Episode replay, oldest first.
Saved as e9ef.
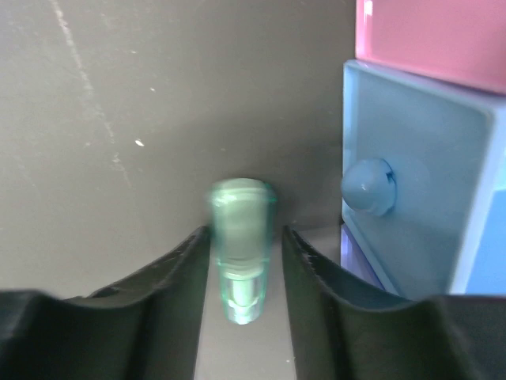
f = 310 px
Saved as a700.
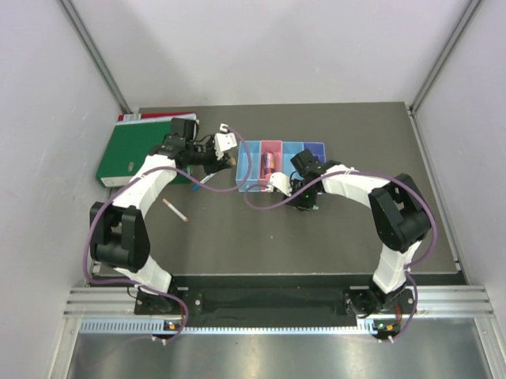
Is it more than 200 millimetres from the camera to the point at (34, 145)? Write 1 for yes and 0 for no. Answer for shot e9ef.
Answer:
0
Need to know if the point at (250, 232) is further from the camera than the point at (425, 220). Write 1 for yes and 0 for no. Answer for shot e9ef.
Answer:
1
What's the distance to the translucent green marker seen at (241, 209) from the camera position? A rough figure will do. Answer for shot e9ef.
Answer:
134 millimetres from the camera.
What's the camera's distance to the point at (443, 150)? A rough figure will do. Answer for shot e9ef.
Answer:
I'd estimate 70 millimetres.
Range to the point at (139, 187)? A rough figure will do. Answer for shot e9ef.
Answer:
Somewhere near 137 millimetres.
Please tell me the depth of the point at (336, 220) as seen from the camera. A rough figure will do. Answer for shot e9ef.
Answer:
Roughly 154 millimetres from the viewpoint.
